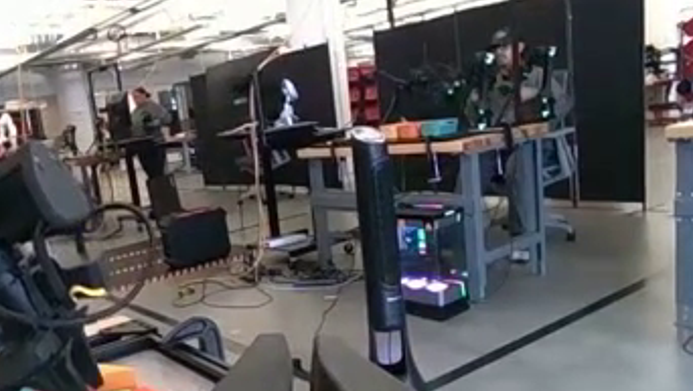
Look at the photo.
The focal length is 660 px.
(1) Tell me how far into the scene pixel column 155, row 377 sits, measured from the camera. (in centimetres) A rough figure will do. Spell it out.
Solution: Seventy centimetres.
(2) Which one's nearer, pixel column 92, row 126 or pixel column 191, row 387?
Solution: Pixel column 191, row 387.
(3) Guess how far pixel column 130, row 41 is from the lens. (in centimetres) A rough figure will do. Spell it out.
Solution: Five hundred twenty-five centimetres.
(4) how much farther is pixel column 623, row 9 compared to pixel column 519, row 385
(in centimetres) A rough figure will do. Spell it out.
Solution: Two hundred forty-seven centimetres.
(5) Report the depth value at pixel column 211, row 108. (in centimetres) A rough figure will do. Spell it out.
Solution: Four hundred eighty-two centimetres.
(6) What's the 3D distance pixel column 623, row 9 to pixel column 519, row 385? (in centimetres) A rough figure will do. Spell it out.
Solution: Three hundred forty-three centimetres.
